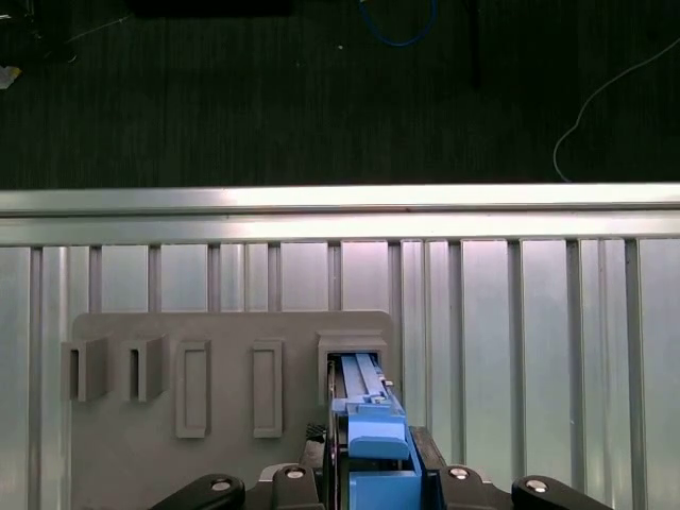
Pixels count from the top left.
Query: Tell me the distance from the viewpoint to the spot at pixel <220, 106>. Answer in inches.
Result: 42.6 in
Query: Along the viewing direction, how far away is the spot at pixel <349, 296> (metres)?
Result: 0.276 m
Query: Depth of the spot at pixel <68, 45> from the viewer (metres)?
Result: 1.083 m
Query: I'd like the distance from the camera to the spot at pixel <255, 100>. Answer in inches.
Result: 42.7 in
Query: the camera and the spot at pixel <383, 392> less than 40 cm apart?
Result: yes
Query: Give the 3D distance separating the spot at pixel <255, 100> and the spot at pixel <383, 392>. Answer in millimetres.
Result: 1059 mm
